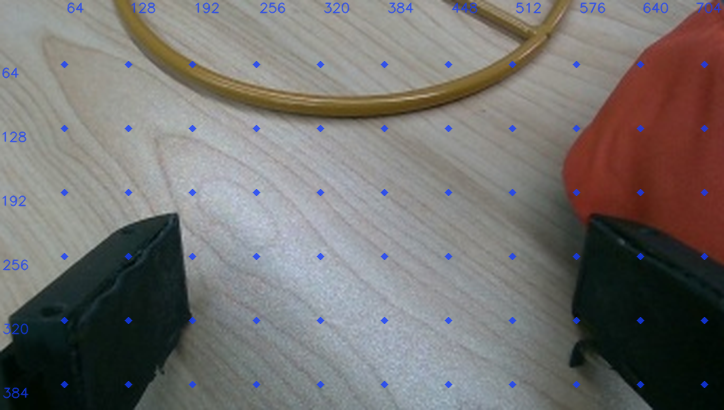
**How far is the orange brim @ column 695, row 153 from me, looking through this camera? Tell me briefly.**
The depth is 3.3 inches.

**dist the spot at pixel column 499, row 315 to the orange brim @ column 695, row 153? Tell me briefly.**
I get 1.9 inches.

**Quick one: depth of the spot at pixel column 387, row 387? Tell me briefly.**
3.6 inches or so.

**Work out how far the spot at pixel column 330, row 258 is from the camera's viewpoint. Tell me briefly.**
4.1 inches from the camera.

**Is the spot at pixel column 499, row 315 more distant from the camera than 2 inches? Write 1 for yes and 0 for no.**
1

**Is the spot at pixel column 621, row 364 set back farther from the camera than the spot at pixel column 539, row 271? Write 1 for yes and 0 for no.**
0

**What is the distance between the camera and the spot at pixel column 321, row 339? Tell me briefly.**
It's roughly 3.8 inches from the lens.

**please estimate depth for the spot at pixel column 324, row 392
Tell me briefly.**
The depth is 3.6 inches.

